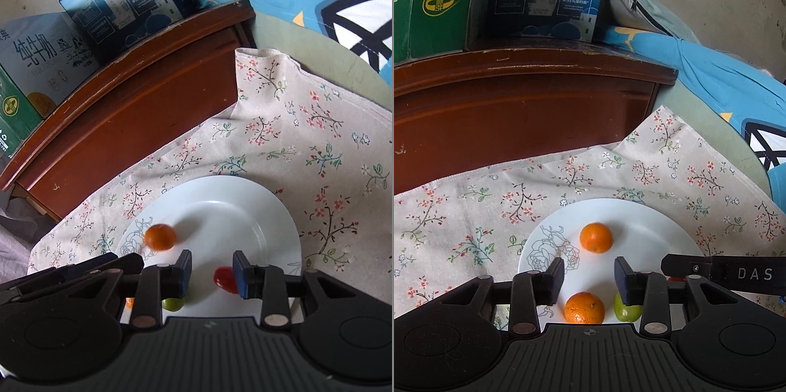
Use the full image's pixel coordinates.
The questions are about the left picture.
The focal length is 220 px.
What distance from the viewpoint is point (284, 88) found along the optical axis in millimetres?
238

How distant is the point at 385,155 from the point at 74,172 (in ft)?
1.35

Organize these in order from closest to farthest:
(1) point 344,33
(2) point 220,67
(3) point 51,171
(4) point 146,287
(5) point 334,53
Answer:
(4) point 146,287
(1) point 344,33
(5) point 334,53
(2) point 220,67
(3) point 51,171

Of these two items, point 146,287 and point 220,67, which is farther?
point 220,67

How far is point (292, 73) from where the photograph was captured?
0.669 feet

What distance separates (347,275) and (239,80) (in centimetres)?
25.9

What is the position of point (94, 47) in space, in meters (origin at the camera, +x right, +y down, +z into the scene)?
(-0.254, -0.365, 0.419)

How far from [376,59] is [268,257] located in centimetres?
17.7

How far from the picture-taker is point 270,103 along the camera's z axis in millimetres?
278

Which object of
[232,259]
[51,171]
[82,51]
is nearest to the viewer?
[232,259]

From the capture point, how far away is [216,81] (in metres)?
0.29

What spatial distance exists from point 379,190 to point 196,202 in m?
0.19

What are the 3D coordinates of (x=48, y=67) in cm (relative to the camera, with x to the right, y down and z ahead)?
(-25.4, -21.9, 27.3)

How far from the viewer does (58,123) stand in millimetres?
260

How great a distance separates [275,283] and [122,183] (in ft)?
1.02

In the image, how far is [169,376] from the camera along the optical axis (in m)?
0.04

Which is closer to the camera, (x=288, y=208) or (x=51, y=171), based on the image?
(x=288, y=208)

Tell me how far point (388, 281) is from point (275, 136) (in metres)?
0.21

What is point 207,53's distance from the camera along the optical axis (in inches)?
10.21

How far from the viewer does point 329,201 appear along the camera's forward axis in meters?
0.19

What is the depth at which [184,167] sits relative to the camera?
31.3 cm

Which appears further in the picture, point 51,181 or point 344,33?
point 51,181

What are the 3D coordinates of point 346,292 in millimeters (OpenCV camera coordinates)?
(54, 35, 62)
